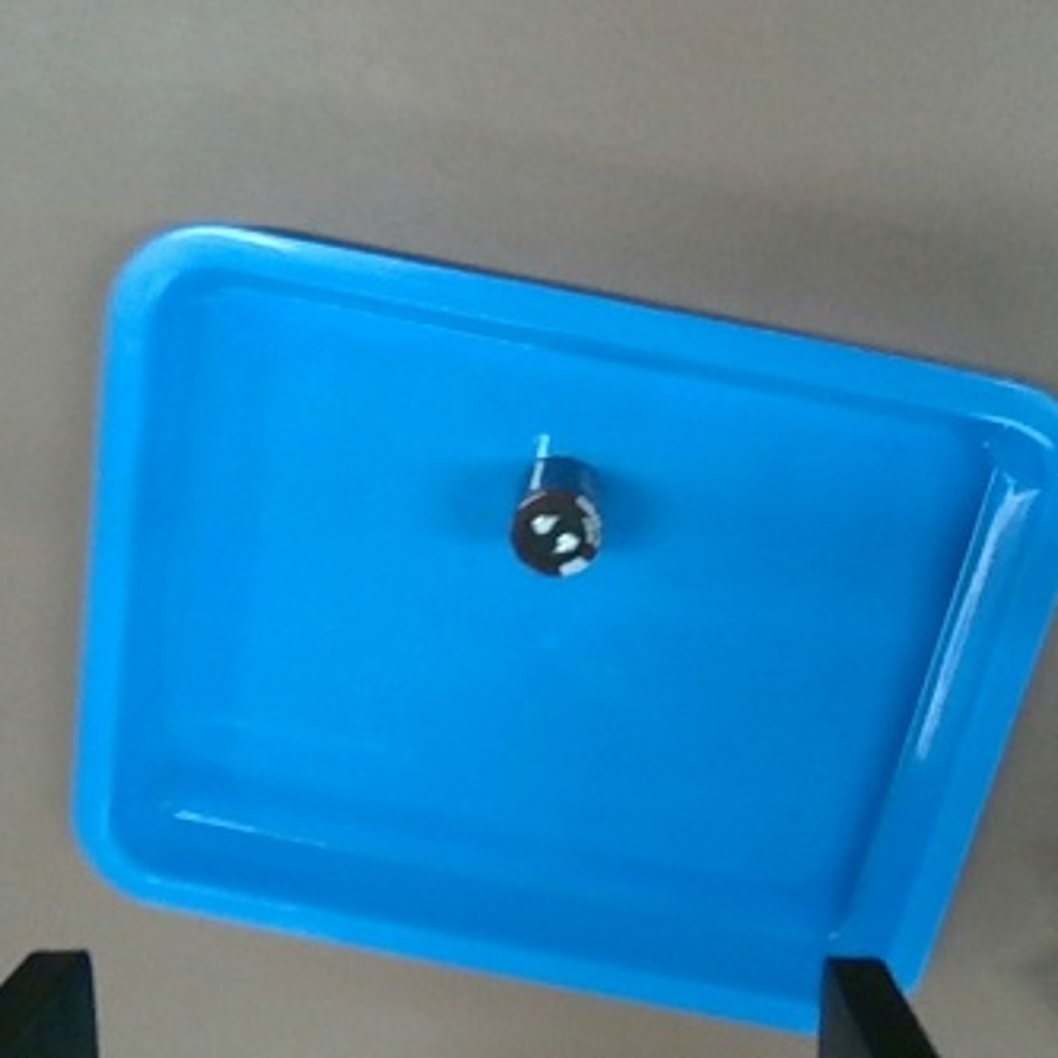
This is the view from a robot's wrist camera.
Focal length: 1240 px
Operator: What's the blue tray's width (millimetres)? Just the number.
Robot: 332
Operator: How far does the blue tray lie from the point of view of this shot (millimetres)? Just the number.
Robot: 482
